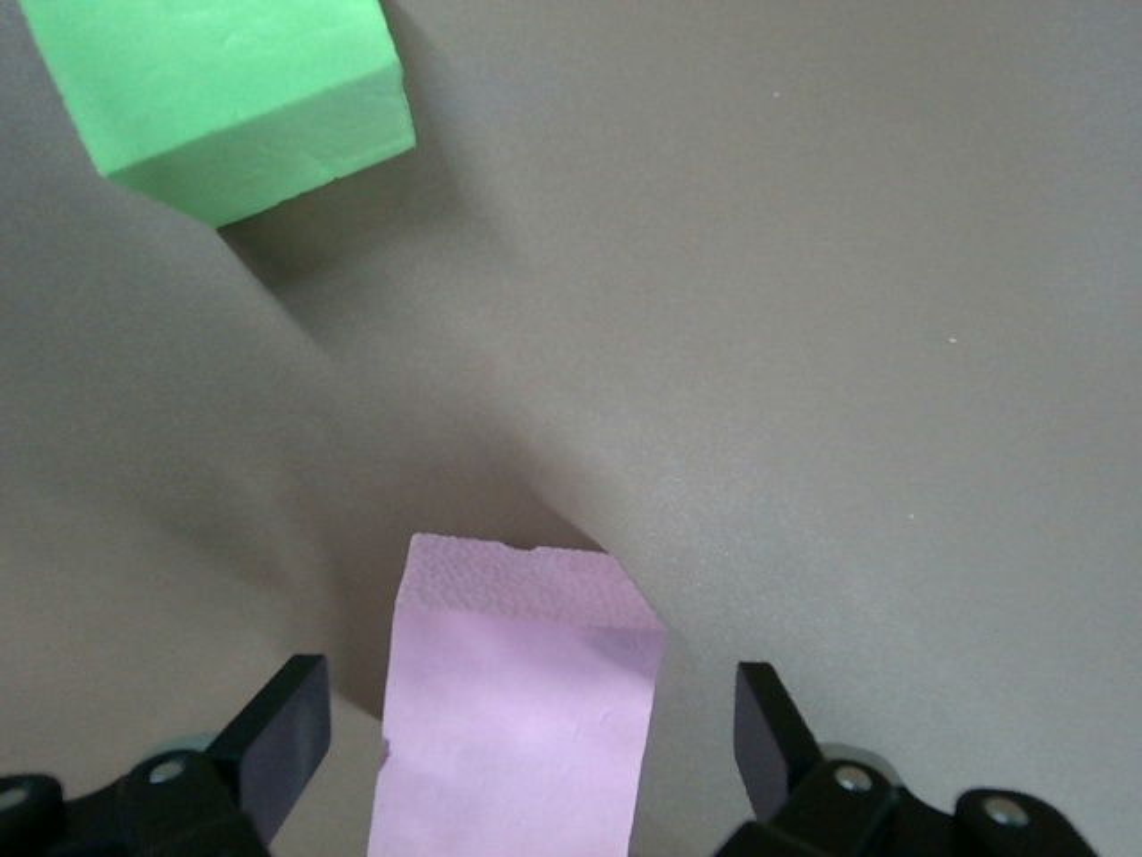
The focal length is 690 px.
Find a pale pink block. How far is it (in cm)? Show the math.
Location: (525, 659)
Endpoints: (386, 694), (648, 722)
Span in pixels = √((648 - 386)² + (722 - 694)²) = 263 px
Physical span ≈ 5.8 cm
Depth = focal length · physical span / span in pixels = 690 · 5.8 / 263 = 15.2 cm
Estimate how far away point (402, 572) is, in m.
0.203
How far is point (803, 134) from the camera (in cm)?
20.5
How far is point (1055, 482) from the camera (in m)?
0.233
